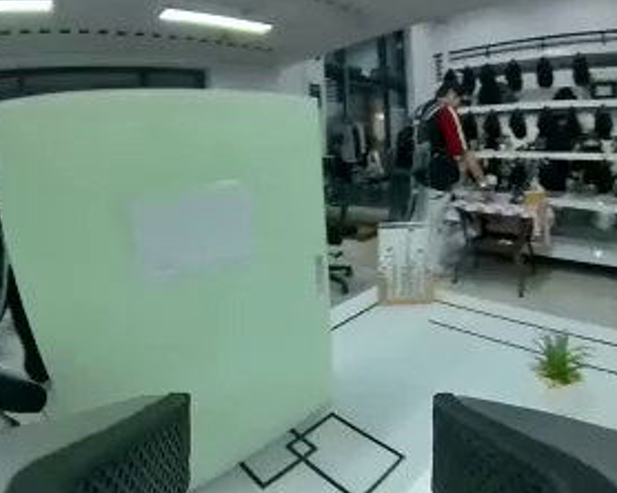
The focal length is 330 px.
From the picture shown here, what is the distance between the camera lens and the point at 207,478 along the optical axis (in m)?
0.273

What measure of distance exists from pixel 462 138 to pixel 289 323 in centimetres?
248.5

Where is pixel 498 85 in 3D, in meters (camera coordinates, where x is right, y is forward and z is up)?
(1.657, 2.507, 1.396)

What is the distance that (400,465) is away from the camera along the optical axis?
279 millimetres

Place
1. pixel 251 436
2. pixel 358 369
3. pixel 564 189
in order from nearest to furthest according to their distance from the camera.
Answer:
1. pixel 251 436
2. pixel 358 369
3. pixel 564 189

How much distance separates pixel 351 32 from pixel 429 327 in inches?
178.42

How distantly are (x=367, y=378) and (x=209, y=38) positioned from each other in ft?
16.633

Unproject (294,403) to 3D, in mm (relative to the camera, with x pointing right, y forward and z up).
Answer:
(-15, 333, -163)

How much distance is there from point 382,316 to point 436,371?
0.166m

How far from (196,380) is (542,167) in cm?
309.4

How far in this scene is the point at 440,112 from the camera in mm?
2343

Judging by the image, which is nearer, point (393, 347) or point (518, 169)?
point (393, 347)

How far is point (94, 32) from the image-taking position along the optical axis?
3.199m

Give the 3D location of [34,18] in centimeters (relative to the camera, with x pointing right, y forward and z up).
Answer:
(-291.8, 252.6, 235.9)

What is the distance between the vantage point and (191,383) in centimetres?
25.8

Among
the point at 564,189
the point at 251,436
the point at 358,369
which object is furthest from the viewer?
the point at 564,189

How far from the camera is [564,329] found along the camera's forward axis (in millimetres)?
439

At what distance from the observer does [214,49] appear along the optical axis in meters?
4.358

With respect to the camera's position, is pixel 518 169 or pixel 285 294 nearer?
pixel 285 294

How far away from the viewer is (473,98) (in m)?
2.710

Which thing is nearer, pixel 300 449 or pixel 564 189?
pixel 300 449

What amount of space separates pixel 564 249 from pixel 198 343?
3198 mm

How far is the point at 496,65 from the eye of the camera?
95.46 inches
